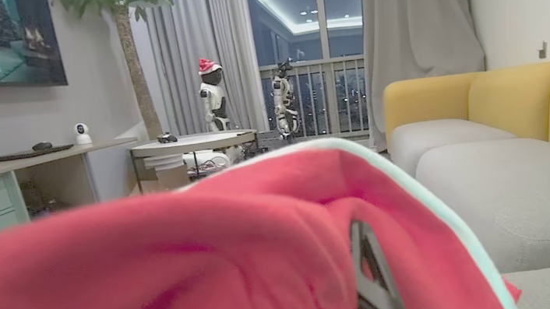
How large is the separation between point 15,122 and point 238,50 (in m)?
2.013

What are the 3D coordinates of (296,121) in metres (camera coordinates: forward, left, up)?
(3.366, -0.190, 0.283)

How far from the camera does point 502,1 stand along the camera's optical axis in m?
2.623

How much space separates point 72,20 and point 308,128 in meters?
2.102

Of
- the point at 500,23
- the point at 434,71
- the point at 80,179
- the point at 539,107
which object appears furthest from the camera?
the point at 434,71

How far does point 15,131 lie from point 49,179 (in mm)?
294

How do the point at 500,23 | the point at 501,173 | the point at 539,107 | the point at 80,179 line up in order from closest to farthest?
1. the point at 501,173
2. the point at 539,107
3. the point at 80,179
4. the point at 500,23

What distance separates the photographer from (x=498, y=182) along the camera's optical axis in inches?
37.43

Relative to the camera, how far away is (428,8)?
329.1cm

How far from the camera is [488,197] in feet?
2.900

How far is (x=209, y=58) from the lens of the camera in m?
3.752

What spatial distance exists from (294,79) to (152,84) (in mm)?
1223

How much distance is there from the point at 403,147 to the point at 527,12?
124.2 cm

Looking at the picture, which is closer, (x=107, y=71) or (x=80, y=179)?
(x=80, y=179)

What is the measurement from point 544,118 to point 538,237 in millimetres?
1193

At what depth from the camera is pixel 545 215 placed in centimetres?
70.5

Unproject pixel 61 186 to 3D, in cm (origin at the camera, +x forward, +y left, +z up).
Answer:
(222.6, 110.1, -17.1)

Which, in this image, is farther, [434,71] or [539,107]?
[434,71]

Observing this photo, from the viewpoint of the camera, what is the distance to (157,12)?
12.265 ft

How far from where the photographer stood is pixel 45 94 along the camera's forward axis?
2.457 metres

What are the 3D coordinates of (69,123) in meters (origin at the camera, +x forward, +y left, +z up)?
(2.585, 1.222, 0.183)

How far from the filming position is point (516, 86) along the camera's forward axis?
176.8cm

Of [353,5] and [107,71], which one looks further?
[353,5]
